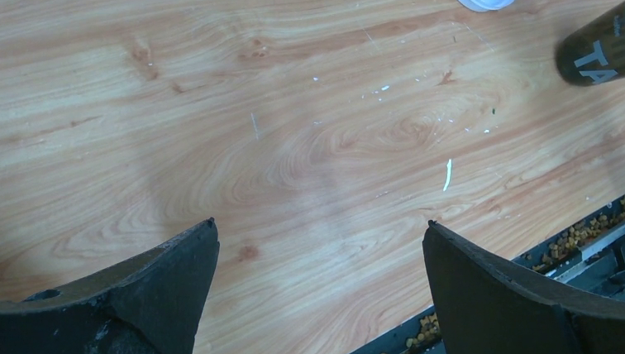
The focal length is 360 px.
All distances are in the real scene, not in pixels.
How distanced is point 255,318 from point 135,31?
24.3cm

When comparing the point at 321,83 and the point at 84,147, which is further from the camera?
the point at 321,83

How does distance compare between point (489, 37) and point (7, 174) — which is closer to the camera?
point (7, 174)

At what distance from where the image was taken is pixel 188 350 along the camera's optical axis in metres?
0.115

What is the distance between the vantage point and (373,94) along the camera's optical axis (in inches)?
13.37

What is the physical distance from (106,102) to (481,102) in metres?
0.352

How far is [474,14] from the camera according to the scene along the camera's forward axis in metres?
0.389

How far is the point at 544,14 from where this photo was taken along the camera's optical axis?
1.386 ft

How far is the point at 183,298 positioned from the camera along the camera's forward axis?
0.111 metres

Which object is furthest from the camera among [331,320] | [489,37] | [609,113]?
[609,113]

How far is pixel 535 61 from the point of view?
40.9cm

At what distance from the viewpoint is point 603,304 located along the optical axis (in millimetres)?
68

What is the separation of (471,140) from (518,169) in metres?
0.070

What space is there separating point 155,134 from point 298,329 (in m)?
0.194

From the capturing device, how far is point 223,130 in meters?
0.294

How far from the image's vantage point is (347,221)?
0.318m

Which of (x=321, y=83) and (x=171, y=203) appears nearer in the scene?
(x=171, y=203)

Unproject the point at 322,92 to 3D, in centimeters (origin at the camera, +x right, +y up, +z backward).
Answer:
(0.9, 7.6, -32.4)

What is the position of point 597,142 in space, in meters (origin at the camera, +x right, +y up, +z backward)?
(0.353, 0.043, -0.428)

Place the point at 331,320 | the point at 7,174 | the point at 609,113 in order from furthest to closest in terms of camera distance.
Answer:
the point at 609,113, the point at 331,320, the point at 7,174

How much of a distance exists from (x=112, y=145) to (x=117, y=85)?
0.152ft

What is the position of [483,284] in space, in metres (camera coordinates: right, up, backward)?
(0.045, -0.029, -0.092)

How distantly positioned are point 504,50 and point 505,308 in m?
0.399
